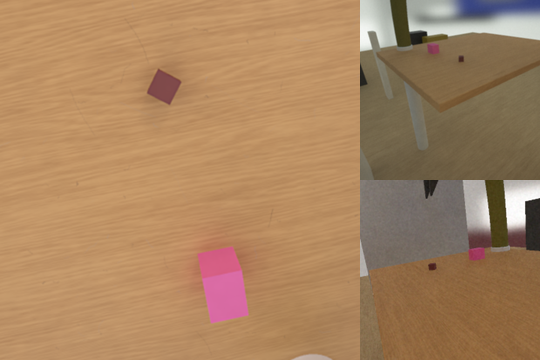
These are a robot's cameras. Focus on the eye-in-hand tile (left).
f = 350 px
[request] From this vantage point, how far off is the cube at x=164, y=86?
[reply] 11.3 inches
[request] Estimate how far from the lens the block at x=223, y=284 is.
[reply] 13.1 inches
[request] Let me know the depth of the spot at pixel x=258, y=297.
[reply] 15.5 inches
[request] how far is the spot at pixel x=24, y=100 from the block at x=223, y=284 in real life
[reply] 9.6 inches
